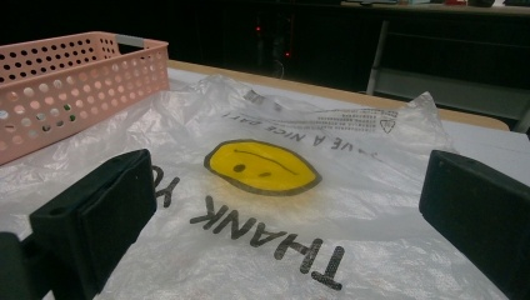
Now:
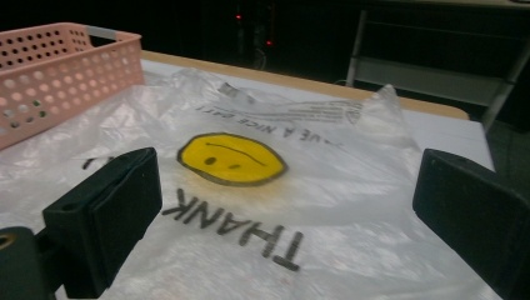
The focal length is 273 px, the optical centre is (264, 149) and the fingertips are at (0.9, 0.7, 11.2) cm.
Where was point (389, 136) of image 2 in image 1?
[428, 146]
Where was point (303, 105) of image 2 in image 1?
[333, 113]
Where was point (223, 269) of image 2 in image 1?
[257, 284]
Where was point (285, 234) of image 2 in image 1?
[324, 248]
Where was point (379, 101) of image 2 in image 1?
[415, 110]
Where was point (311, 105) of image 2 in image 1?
[342, 113]
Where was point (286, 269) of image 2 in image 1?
[328, 287]
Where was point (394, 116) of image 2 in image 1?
[433, 125]
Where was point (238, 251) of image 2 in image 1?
[273, 265]
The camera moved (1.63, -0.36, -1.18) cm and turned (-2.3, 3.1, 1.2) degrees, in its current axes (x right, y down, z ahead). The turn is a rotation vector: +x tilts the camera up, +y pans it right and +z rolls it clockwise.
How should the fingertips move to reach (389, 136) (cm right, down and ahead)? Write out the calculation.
Same point in image 1: (428, 146)
Lens distortion: small
Without the rotation = (428, 146) rotated by (2.3, -3.1, -1.2) degrees = (409, 132)
Parallax in x = 409 - 389 = 20 px
Pixels from centre = 409 - 264 = 145 px
Depth = (focal length · move right - pixels from centre · move ahead) / parallax = (273 · 1.63 - 145 · (-1.18)) / 20 = (444.99 - (-171.1)) / 20 = 616.09 / 20 = 30.8 cm
Right of the camera = (x - centre x) · depth / focal length = (389 - 264) · 30.8 / 273 = 14.1 cm
Down from the camera = (y - centre y) · depth / focal length = (136 - 149) · 30.8 / 273 = -1.5 cm
Offset = (right, down, depth) - fingertips = (14.1, -1.5, 30.8) - (0.9, 0.7, 11.2) = (13.2, -2.2, 19.6) cm
If I closed now, would that point be between the fingertips? no
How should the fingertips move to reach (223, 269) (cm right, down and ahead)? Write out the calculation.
Same point in image 1: (257, 284)
Lens distortion: small
Without the rotation = (257, 284) rotated by (2.3, -3.1, -1.2) degrees = (245, 271)
Parallax in x = 245 - 223 = 22 px
Pixels from centre = 245 - 264 = -19 px
Depth = (focal length · move right - pixels from centre · move ahead) / parallax = (273 · 1.63 - (-19) · (-1.18)) / 22 = (444.99 - 22.42) / 22 = 422.57 / 22 = 19.2 cm
Right of the camera = (x - centre x) · depth / focal length = (223 - 264) · 19.2 / 273 = -2.9 cm
Down from the camera = (y - centre y) · depth / focal length = (269 - 149) · 19.2 / 273 = 8.4 cm
Offset = (right, down, depth) - fingertips = (-2.9, 8.4, 19.2) - (0.9, 0.7, 11.2) = (-3.8, 7.7, 8.0) cm
If I closed now, would that point be between the fingertips? no
